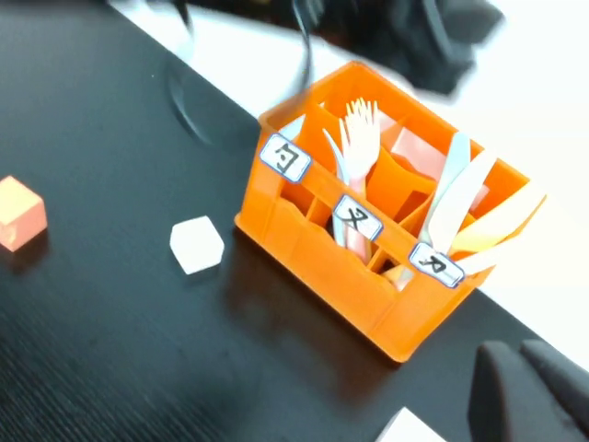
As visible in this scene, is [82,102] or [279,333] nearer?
[279,333]

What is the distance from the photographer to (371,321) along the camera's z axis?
1.530 ft

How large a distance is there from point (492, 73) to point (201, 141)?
279 millimetres

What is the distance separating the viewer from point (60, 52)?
0.584m

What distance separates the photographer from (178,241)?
18.62 inches

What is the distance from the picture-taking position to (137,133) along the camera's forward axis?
548 mm

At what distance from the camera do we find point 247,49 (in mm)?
627

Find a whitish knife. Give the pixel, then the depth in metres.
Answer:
(460,197), 0.402 metres

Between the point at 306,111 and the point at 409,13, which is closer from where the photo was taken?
the point at 409,13

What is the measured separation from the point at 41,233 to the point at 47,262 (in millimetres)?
30

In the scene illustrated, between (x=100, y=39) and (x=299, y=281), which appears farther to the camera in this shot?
(x=100, y=39)

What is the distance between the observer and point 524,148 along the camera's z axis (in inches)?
18.48

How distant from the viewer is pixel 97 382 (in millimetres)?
401

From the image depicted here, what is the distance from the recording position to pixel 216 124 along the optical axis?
1.913 feet

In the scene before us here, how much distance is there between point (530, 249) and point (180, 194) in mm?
326

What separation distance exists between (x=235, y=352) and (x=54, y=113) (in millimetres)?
289

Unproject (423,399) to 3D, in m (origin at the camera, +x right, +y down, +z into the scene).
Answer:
(0.109, 0.138, 0.467)

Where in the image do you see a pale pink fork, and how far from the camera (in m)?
(361, 152), 0.427 m

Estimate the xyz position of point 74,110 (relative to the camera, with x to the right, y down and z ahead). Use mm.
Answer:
(-211, -118, 543)
